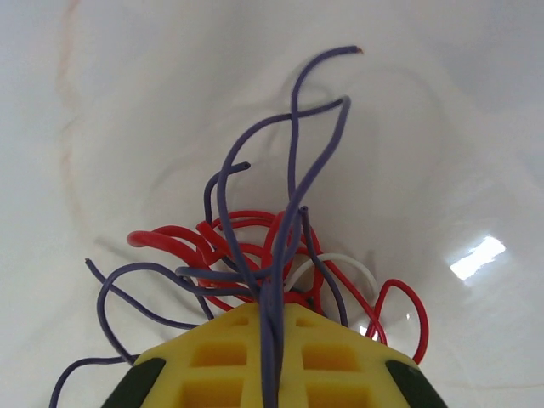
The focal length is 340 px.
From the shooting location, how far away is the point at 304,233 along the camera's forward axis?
0.099 metres

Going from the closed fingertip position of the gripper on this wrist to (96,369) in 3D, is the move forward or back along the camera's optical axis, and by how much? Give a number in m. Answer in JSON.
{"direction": "forward", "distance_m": 0.029}

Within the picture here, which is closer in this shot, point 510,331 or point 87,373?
point 510,331

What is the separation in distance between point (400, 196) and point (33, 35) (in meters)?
0.125

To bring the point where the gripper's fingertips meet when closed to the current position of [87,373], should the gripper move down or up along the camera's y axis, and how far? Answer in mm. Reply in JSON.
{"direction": "down", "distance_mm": 30}

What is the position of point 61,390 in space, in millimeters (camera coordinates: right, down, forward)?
(-80, 72, 127)

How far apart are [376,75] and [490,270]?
65 millimetres

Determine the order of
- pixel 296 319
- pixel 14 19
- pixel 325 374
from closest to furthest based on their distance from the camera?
pixel 325 374 → pixel 296 319 → pixel 14 19

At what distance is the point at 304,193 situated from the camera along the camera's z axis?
9.6 centimetres

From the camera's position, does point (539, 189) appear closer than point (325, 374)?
No

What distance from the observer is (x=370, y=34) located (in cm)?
9.0

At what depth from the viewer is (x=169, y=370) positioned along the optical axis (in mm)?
61

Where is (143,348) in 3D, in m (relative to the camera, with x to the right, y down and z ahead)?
(-0.045, 0.051, 0.118)

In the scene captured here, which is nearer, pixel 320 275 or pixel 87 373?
pixel 320 275

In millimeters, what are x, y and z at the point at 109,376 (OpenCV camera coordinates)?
(-60, 64, 123)

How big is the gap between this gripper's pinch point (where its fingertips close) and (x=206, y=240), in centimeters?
3.2

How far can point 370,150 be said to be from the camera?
0.313 feet

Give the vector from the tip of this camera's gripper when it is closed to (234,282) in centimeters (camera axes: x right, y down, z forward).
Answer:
(-1.2, -1.1, 0.2)

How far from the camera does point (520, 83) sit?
0.284 ft

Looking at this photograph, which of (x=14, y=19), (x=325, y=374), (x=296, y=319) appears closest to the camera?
(x=325, y=374)

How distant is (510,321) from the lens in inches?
3.81

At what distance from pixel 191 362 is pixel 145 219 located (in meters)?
0.058

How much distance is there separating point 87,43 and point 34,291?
8.9cm

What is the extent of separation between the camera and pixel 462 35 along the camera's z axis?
0.285 ft

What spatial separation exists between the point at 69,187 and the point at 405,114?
0.109 m

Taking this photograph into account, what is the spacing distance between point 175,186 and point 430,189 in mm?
77

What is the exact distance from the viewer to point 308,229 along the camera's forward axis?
3.87 inches
